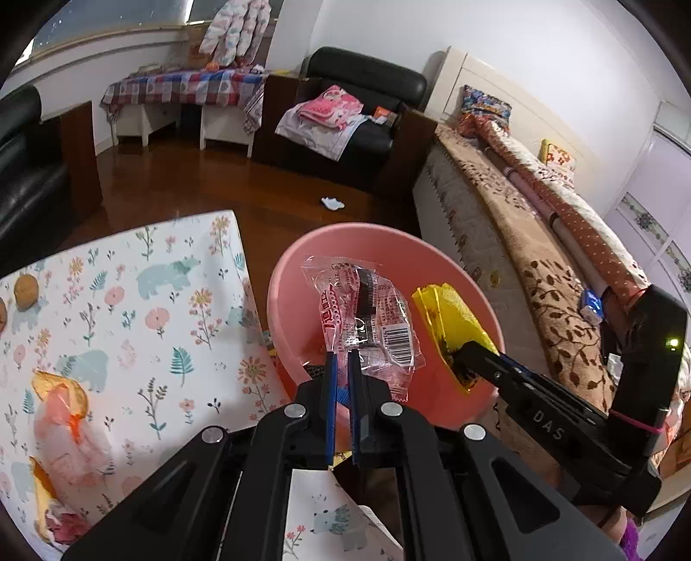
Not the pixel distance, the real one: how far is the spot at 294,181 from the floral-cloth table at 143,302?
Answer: 1.280 m
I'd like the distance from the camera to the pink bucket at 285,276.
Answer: 0.208 m
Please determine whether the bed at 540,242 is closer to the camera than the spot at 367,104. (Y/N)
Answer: Y
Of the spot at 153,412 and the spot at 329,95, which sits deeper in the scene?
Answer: the spot at 329,95
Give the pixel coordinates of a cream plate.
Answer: The camera can't see the cream plate from here.
